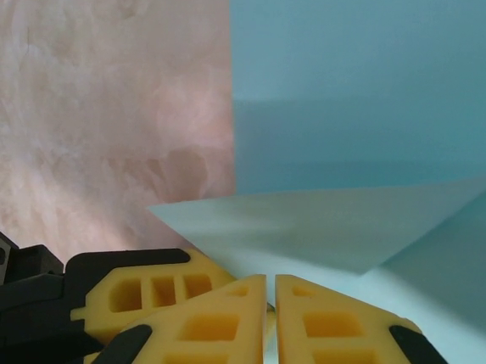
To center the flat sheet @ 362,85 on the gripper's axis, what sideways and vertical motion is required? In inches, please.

1.0 inches to the right, 2.0 inches up.

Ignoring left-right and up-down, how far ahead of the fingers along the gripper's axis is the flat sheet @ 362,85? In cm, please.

~2.7 centimeters.

